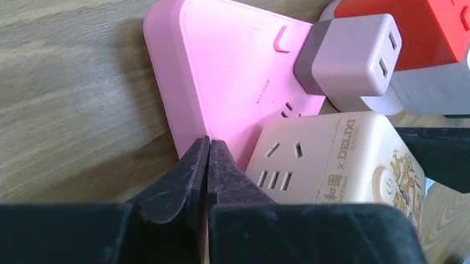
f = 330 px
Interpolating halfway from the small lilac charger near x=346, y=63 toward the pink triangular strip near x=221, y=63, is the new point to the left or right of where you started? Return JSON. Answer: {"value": "left"}
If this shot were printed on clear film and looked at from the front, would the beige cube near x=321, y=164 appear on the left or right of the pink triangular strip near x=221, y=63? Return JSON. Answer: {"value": "right"}
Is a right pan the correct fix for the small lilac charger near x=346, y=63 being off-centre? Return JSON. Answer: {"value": "yes"}
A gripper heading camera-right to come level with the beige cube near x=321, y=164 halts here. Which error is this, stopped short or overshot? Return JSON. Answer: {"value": "stopped short"}
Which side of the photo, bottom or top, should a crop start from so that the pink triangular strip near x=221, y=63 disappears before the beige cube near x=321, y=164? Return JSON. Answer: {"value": "top"}
